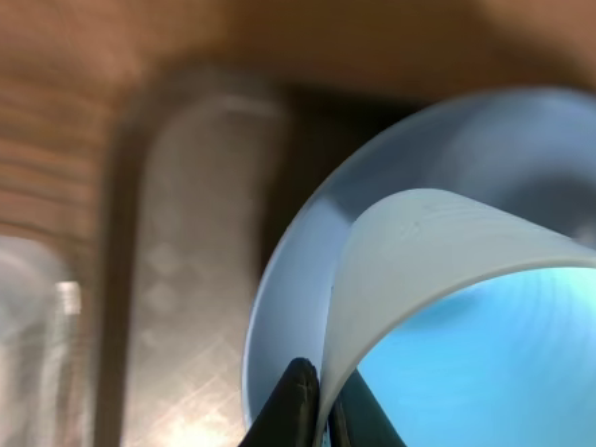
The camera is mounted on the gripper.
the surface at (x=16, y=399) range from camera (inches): 7
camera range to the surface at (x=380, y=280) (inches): 3
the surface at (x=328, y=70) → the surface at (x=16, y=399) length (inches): 7
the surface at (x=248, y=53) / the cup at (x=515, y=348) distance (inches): 6
